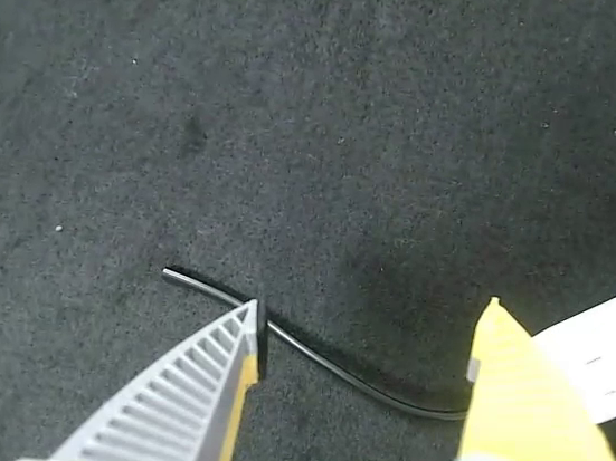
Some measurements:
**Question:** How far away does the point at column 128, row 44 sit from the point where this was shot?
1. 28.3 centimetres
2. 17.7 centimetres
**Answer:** 2

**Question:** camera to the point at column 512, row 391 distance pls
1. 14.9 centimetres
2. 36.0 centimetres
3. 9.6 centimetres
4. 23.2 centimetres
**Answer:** 3

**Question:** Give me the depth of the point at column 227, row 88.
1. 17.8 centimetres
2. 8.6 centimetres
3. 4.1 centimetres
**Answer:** 1

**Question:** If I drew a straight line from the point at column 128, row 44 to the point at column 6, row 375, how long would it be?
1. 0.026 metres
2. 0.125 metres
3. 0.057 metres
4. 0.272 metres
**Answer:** 2

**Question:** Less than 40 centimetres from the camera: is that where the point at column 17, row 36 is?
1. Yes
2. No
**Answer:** 1

